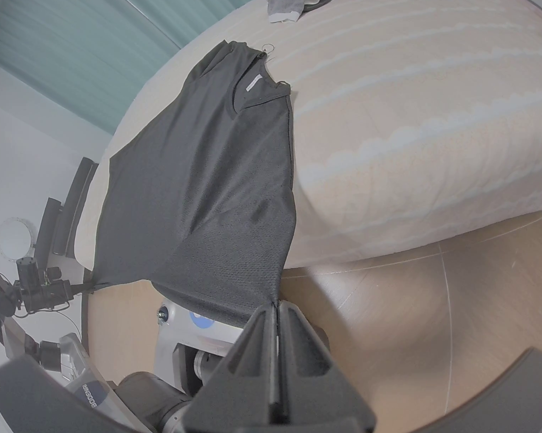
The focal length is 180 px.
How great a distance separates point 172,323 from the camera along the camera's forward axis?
40.0 cm

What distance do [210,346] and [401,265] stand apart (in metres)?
0.509

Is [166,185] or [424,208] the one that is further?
[166,185]

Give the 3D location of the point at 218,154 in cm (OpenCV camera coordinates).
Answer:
(-6.0, -7.0, 19.8)

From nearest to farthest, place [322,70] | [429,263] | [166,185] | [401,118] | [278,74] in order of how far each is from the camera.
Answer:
[401,118], [322,70], [278,74], [166,185], [429,263]

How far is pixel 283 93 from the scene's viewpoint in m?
0.185

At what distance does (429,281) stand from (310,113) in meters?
0.501

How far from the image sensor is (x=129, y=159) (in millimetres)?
420

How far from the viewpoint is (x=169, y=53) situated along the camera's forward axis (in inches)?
46.14

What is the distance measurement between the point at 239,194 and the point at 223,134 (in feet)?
0.342

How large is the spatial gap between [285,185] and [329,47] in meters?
0.228

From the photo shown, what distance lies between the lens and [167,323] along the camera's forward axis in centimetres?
40.4

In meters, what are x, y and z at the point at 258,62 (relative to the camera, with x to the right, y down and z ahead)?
(-0.021, -0.265, 0.257)

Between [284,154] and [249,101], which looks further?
[249,101]

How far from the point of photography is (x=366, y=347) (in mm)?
394

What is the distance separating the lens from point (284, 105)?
0.182m

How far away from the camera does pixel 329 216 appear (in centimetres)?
16.6

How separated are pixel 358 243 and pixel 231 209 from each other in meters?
0.142

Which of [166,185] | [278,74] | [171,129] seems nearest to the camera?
[278,74]

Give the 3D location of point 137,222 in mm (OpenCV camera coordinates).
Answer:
(-242, 12, 288)

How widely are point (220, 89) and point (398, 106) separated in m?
0.291

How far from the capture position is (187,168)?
0.763 ft
